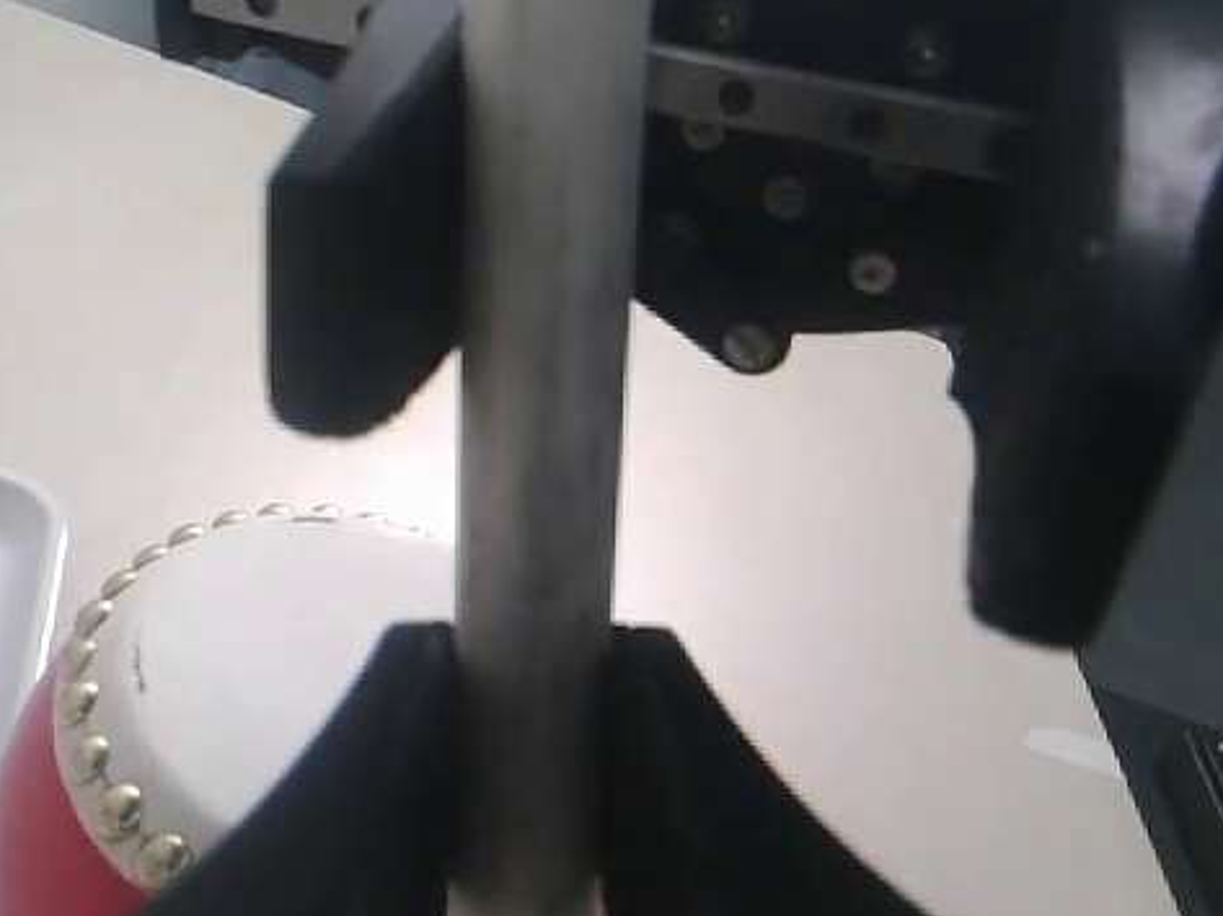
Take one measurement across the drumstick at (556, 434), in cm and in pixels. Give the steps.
Actual size ≈ 1.3 cm
Edge pixels: (460, 433), (621, 435)
Size in pixels = √((621 - 460)² + (435 - 433)²) = 161 px
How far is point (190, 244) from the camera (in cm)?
63.0
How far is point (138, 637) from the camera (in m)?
0.26
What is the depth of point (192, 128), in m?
0.75
